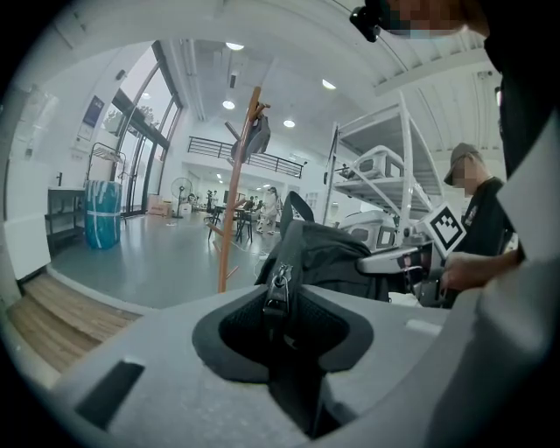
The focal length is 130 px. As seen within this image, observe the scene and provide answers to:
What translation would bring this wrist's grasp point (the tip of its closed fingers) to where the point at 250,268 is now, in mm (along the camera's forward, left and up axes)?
(1683, 425, -607)

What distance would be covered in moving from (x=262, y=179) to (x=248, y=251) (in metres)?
4.457

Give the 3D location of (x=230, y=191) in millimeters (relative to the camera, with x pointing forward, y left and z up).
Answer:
(505, 198, 122)

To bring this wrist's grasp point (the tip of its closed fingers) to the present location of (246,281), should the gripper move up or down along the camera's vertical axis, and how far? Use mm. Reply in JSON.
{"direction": "down", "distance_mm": 648}

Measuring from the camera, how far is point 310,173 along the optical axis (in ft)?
19.769

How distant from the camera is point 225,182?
580.6cm

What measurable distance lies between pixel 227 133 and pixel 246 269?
629.3 centimetres

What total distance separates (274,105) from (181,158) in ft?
14.198

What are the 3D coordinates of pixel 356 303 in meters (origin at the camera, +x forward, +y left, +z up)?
(0.071, -0.049, -0.053)

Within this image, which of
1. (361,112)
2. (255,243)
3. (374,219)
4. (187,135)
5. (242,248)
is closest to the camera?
(374,219)

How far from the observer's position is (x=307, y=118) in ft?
15.037

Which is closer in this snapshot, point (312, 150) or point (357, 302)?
point (357, 302)

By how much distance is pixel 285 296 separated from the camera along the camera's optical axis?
0.097 meters

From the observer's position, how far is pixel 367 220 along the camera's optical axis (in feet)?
2.388

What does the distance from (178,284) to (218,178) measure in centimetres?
559.2

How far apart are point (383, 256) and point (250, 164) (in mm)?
6416

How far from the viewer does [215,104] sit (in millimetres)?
4075

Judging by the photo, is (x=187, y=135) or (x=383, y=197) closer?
(x=383, y=197)

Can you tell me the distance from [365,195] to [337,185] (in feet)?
1.211

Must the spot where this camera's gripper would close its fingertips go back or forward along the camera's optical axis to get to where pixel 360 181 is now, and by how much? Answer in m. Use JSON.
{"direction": "forward", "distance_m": 0.646}

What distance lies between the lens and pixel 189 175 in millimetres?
5132

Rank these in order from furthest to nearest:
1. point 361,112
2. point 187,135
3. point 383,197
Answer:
point 187,135 → point 361,112 → point 383,197

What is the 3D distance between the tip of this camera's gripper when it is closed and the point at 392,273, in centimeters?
17.1

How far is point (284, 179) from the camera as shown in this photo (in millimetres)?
6415

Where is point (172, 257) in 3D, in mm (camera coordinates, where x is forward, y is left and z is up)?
(1530, 1508, -508)

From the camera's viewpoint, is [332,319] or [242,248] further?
[242,248]

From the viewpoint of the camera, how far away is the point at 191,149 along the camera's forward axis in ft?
15.808
